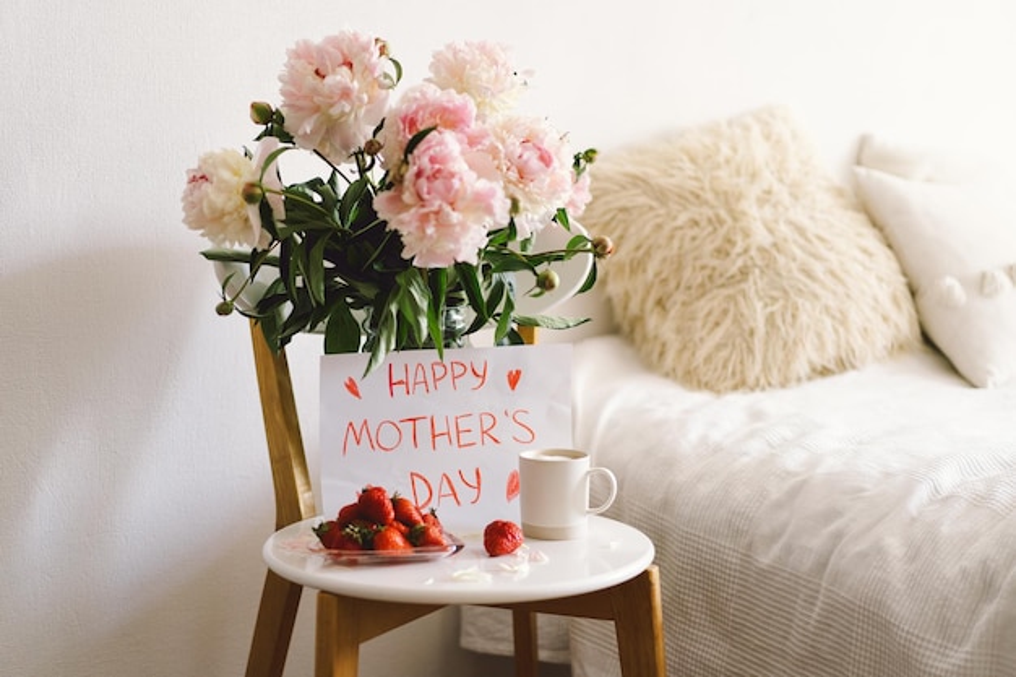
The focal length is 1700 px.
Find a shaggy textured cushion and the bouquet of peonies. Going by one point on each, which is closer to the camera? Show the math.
Shaggy textured cushion: pixel (745, 257), depth ~ 245.3 cm
Bouquet of peonies: pixel (393, 200), depth ~ 163.4 cm
Compare the depths: 163.4 < 245.3
Answer: bouquet of peonies
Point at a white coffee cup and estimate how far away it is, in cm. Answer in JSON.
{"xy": [559, 494], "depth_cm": 175.3}
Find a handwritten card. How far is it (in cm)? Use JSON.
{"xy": [442, 426], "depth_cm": 180.2}
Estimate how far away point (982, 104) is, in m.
3.288
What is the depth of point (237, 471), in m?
2.189
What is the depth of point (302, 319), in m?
1.770
